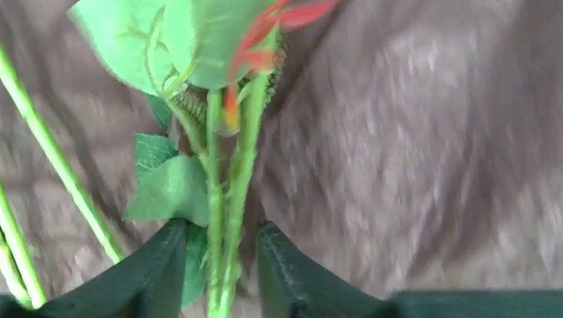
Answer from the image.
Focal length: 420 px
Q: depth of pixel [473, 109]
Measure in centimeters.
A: 12.9
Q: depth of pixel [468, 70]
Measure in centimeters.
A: 12.8
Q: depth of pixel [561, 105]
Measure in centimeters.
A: 12.6
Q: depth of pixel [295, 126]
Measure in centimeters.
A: 13.7
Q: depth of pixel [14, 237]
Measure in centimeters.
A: 13.0
